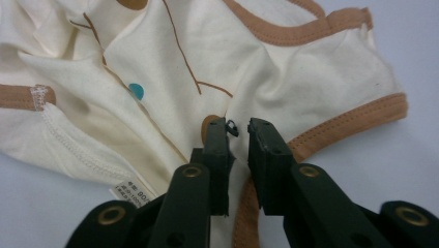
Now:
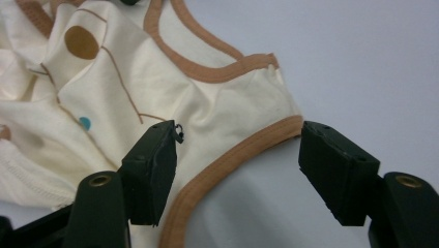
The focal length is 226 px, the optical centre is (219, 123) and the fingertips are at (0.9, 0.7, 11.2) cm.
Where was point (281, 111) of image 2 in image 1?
[381, 87]
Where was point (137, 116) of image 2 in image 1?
[194, 84]
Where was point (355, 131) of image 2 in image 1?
out of view
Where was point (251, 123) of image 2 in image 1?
[338, 100]
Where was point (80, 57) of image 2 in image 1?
[126, 6]
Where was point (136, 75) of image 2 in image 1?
[192, 33]
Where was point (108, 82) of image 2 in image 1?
[163, 40]
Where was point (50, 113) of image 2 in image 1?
[96, 75]
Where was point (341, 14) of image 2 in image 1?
out of view
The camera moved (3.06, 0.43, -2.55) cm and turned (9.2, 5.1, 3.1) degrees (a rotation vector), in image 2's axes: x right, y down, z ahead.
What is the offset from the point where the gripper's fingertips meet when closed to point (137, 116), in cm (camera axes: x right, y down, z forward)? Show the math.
Same point in image 1: (194, 84)
Lens distortion: small
Without the rotation = (194, 84) rotated by (-9.2, -5.1, -3.1) degrees = (173, 122)
Shift in x = 173 − 137 = 36 px
Pixels from centre = 173 − 219 = -46 px
Depth = (focal length × move right − pixels from centre × move ahead) / shift = (226 × 3.06 − (-46) × (-2.55)) / 36 = (691.56 − 117.3) / 36 = 574.26 / 36 = 16.0 cm
Right of the camera = (x − centre x) × depth / focal length = (137 − 219) × 16.0 / 226 = -5.8 cm
Down from the camera = (y − centre y) × depth / focal length = (116 − 123) × 16.0 / 226 = -0.5 cm
From the fingertips = (right, down, depth) − fingertips = (-5.8, -0.5, 16.0) − (0.9, 0.7, 11.2) = (-6.7, -1.2, 4.8) cm
Would closing now pinch that exact spot? no
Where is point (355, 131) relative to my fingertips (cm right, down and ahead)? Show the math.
Same point in image 1: out of view, so can't triangulate
Estimated depth ≈ 15.9 cm
Right of the camera = (x − centre x) × depth / focal length = (355 − 219) × 15.9 / 226 = 9.6 cm
Down from the camera = (y − centre y) × depth / focal length = (131 − 123) × 15.9 / 226 = 0.6 cm
From the fingertips = (right, down, depth) − fingertips = (9.6, 0.6, 15.9) − (0.9, 0.7, 11.2) = (8.7, -0.1, 4.7) cm
Would closing now pinch that exact spot? no
